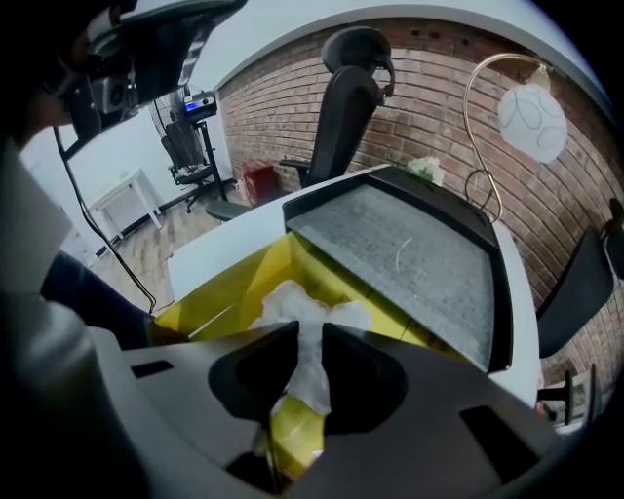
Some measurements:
How far away from the viewer does the spot at [251, 256] sit? Answer in a sentence.
Answer: I'd estimate 13.0cm.
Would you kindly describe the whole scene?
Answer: A gripper is holding something white and crumpled above a yellow container on a white table, with a grey, black-rimmed tray beside it. Behind the table are black office chairs and a brick wall. A pale wall and a small white table can be seen off to the left.
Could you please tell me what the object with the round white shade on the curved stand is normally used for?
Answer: Giving light
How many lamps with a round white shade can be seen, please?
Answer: There is one lamp with a round white shade.
Need the camera-distance difference: the spot at [265, 231] minus the yellow box near [226, 291]. Tell me briefly.
Answer: 9.6cm more distance.
